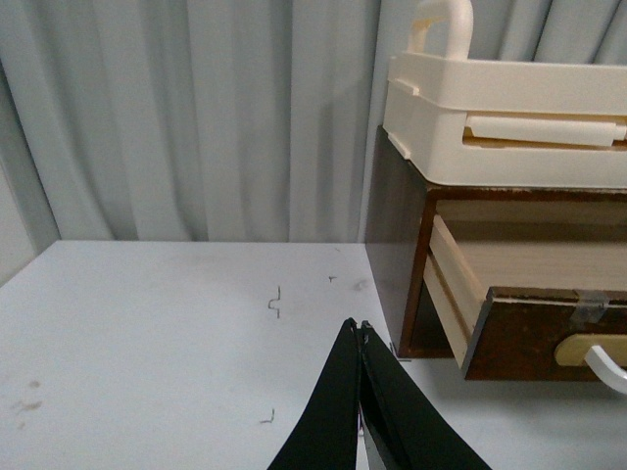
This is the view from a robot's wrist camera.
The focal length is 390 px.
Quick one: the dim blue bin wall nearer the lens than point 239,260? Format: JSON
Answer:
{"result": null}
Where in the image do you see the drawer, and how far from the camera (in centimetres)? Format: JSON
Answer:
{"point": [529, 338], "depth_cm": 24.3}
How far from point 244,189 is point 263,182, in centimetres? Format: JSON
Answer:
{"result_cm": 3.3}
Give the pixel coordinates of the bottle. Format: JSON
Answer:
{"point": null}
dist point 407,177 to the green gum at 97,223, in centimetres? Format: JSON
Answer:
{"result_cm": null}
camera to point 244,214 distance pls
Use centimetres. Format: JSON
Answer:
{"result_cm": 66.5}
